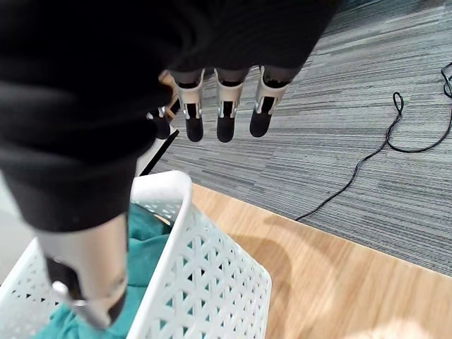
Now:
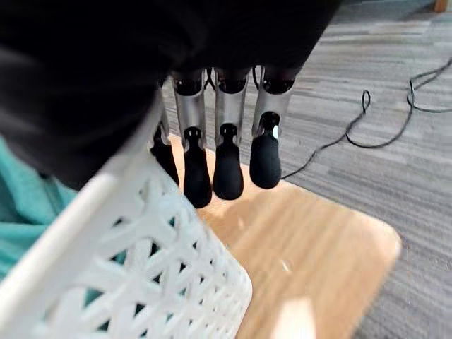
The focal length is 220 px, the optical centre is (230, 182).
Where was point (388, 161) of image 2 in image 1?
on the gripper
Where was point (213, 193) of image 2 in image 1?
moved
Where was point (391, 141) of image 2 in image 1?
on the gripper
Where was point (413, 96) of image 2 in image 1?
on the gripper
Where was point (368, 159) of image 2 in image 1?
on the gripper
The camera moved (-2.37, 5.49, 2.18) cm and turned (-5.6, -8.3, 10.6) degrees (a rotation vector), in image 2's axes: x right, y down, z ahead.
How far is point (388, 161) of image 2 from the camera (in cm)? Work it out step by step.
Same point in image 1: it moves with the camera, so can't triangulate
Estimated depth ≈ 5.5 cm
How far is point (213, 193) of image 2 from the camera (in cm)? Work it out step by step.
Same point in image 1: it moved, so can't triangulate
Estimated depth ≈ 11.8 cm
